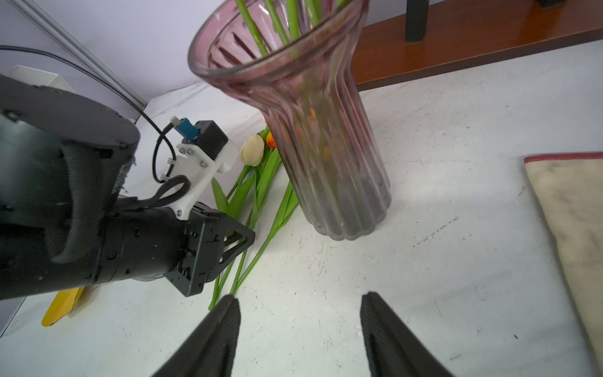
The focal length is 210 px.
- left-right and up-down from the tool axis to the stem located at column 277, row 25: left by 1.4 centimeters / up by 11.2 centimeters
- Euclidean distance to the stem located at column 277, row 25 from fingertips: 14.8 centimeters
